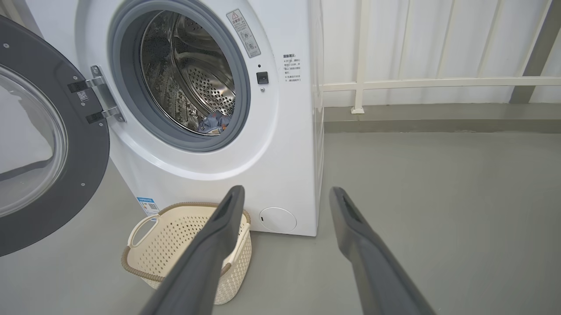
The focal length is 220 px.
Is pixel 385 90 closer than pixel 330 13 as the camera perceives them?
No

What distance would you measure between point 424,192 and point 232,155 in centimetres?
62.5

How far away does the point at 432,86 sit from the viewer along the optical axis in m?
1.032

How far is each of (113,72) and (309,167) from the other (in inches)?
18.78

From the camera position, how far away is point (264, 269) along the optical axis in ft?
1.741

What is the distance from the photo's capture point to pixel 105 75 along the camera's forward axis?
0.465 m

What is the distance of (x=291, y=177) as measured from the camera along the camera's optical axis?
19.30 inches

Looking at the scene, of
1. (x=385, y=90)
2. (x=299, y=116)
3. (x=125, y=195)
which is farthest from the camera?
(x=385, y=90)

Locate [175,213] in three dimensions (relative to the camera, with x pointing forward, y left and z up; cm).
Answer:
(59.9, 30.0, -16.0)

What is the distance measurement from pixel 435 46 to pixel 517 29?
33.4cm

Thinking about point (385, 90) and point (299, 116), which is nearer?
point (299, 116)

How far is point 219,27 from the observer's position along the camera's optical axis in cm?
37.0

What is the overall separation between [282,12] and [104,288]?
761mm

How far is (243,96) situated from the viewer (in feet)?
1.407

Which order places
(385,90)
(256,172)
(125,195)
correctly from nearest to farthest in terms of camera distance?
(256,172) → (125,195) → (385,90)

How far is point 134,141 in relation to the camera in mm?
550

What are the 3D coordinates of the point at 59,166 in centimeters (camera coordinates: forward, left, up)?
(41.8, 45.7, -1.9)

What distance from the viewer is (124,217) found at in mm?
778

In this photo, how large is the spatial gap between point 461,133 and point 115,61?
4.477ft

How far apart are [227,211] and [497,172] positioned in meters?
1.020

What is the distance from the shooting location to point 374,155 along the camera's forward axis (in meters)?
0.937

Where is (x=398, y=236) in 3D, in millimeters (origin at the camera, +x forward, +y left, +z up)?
(563, -308, -211)

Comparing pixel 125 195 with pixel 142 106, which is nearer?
pixel 142 106
